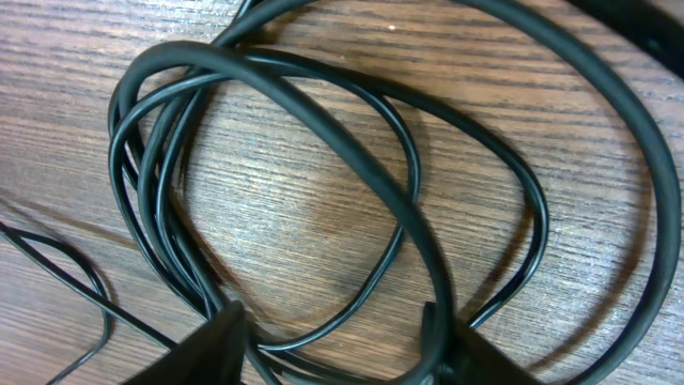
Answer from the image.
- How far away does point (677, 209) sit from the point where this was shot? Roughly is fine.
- 8cm
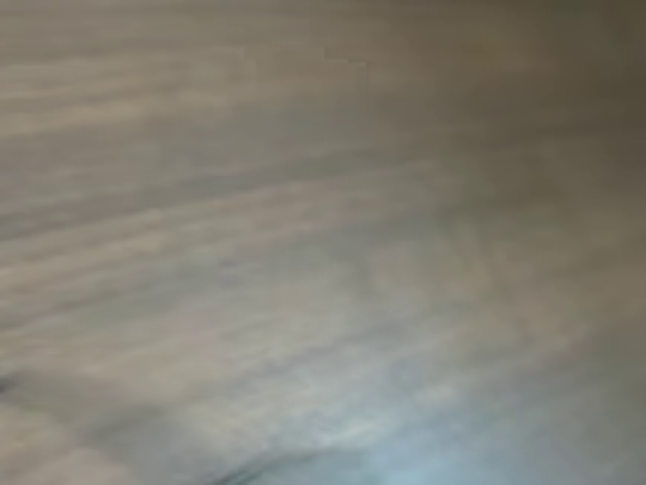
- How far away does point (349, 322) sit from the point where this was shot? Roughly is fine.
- 53cm
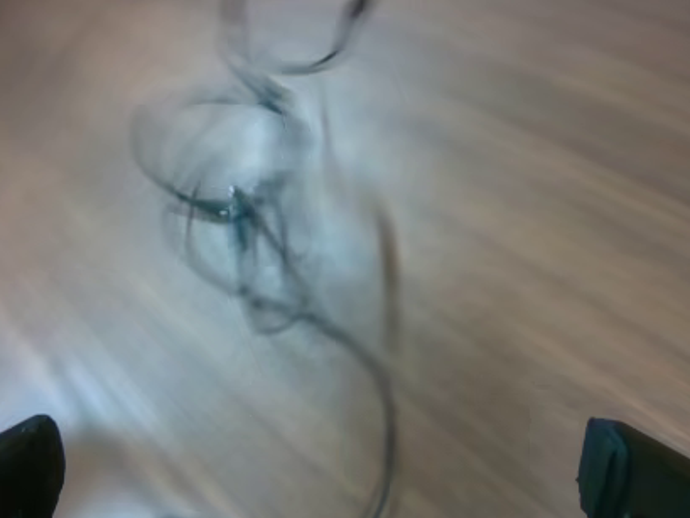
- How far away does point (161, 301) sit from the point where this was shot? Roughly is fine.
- 48cm
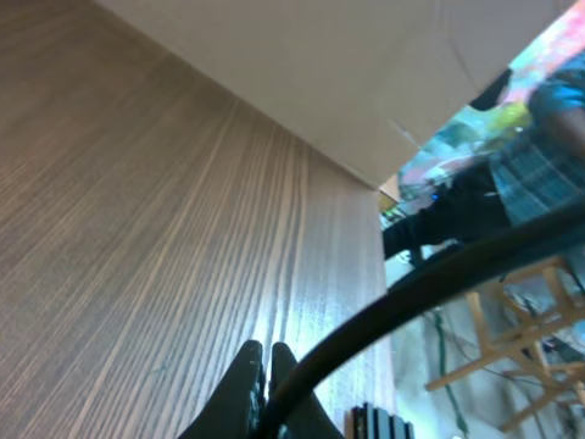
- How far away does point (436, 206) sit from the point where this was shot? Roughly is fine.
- 133cm
